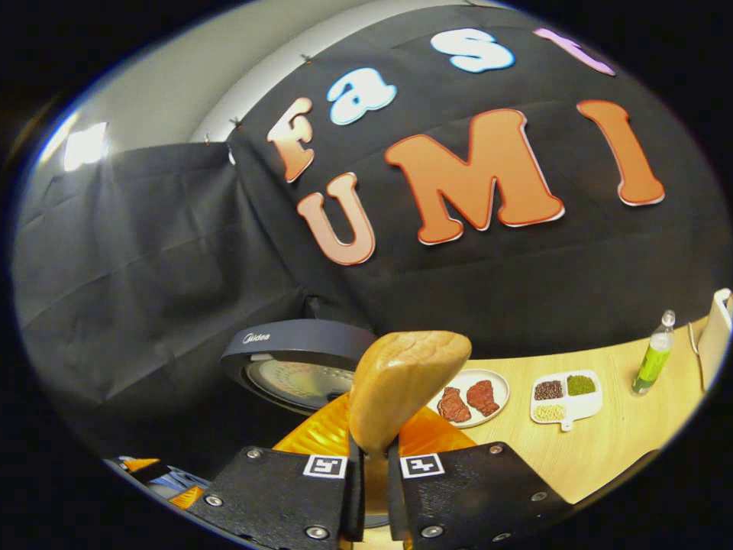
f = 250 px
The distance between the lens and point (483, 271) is 55 cm.
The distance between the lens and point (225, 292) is 81 cm.
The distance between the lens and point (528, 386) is 41 cm.
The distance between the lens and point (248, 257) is 93 cm.
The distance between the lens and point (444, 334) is 8 cm.
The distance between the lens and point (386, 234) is 65 cm.
